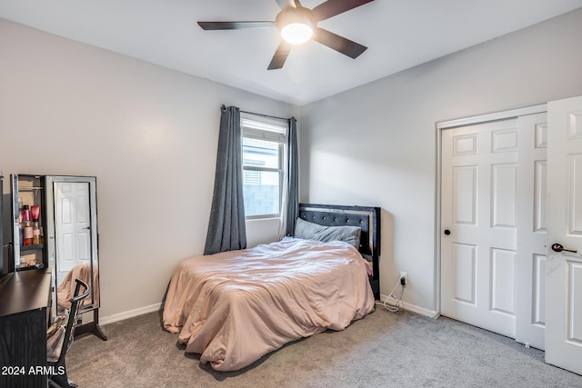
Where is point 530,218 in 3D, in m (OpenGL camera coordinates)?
(1.95, -0.20, -2.29)

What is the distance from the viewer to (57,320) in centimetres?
172

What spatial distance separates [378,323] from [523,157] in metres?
1.94

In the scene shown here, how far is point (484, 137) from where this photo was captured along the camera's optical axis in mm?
2600

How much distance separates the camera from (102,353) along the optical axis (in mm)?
2203

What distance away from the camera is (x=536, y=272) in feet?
7.45

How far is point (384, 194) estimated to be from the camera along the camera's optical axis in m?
3.28

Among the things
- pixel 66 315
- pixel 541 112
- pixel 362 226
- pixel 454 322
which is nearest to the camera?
pixel 66 315

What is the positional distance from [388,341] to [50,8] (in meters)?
3.74

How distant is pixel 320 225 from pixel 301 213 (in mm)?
525

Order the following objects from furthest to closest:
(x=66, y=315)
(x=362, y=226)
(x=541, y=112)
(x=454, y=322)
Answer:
1. (x=362, y=226)
2. (x=454, y=322)
3. (x=541, y=112)
4. (x=66, y=315)

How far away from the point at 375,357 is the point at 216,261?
67.3 inches

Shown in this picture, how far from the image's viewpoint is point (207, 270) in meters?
2.60

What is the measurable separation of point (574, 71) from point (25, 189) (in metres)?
4.25

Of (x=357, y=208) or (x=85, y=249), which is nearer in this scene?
(x=85, y=249)

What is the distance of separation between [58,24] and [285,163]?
2.75 meters

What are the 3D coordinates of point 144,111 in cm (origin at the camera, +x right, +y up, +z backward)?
(-150, 85, -287)

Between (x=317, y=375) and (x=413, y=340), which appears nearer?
(x=317, y=375)

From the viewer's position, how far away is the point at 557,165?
2033mm

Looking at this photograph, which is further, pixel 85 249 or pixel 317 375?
pixel 85 249

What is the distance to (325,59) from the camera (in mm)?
2869

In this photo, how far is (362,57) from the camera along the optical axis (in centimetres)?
281

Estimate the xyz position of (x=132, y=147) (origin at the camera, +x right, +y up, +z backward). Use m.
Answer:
(-1.59, 0.46, -2.81)
